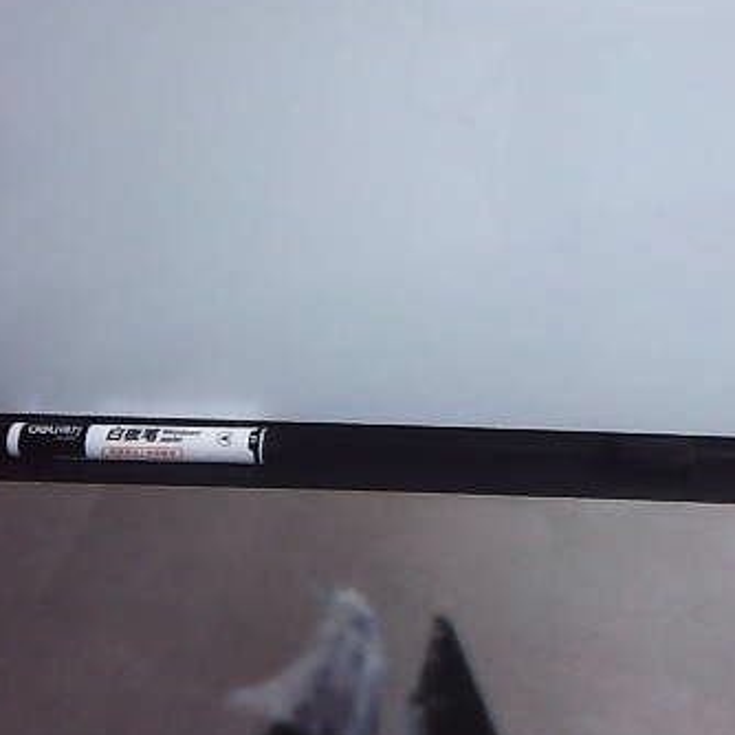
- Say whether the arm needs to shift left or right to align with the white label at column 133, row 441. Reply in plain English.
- Left.
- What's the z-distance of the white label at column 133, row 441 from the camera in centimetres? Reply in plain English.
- Close to 44.1 cm.
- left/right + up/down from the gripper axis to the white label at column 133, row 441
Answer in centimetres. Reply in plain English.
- It's 15.2 cm left and 20.6 cm down in the gripper's frame.
